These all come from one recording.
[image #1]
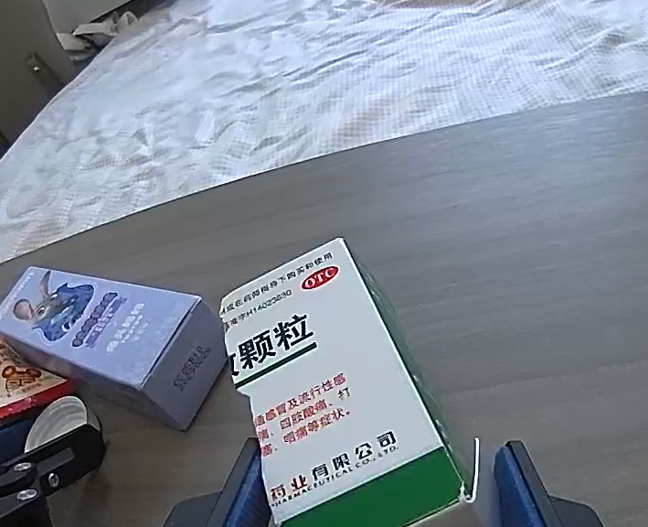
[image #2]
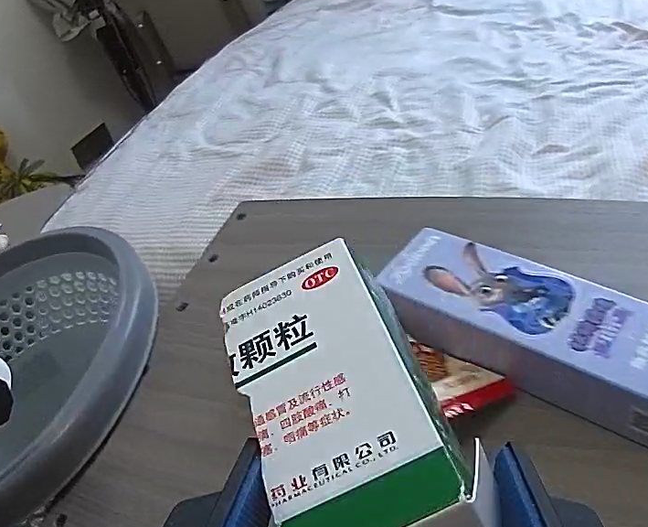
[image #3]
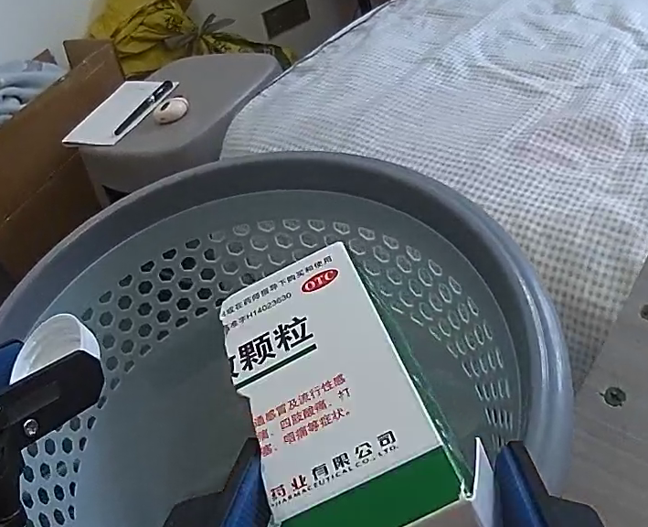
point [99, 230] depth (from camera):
281mm.
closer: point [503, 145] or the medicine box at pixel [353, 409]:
The medicine box at pixel [353, 409].
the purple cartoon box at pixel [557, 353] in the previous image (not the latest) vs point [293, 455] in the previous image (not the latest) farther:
The purple cartoon box at pixel [557, 353] in the previous image (not the latest).
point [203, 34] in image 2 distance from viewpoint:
1372mm.
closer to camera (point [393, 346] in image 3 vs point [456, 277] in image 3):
Point [393, 346] in image 3.
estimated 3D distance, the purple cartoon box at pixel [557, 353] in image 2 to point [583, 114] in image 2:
448mm.
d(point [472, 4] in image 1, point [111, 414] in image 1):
655mm.
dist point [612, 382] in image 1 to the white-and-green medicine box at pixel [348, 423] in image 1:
98mm.
